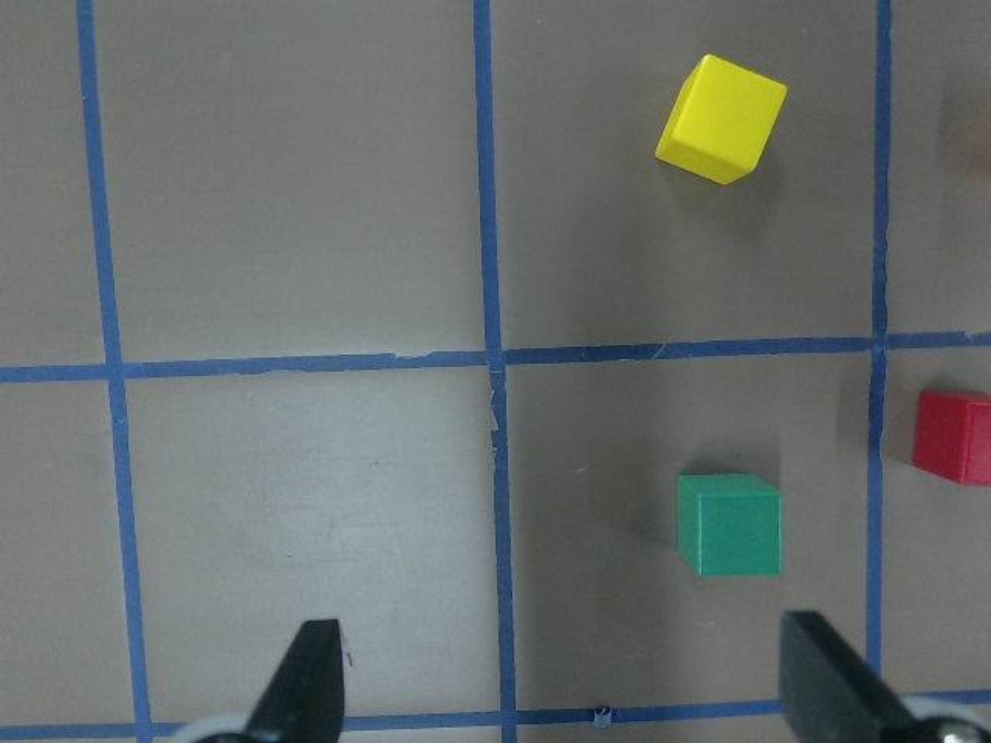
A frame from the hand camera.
[request] Stitching this image onto the right end of a panorama, would the red block at 954,418 sit nearer the stitch line than the far edge?
A) yes B) no
[reply] B
[request] If things can only be pushed leftward in the camera's view, which of the red block at 954,418 or the yellow cube at 728,107 should be pushed to widen the gap between them?
A) the red block B) the yellow cube
[reply] B
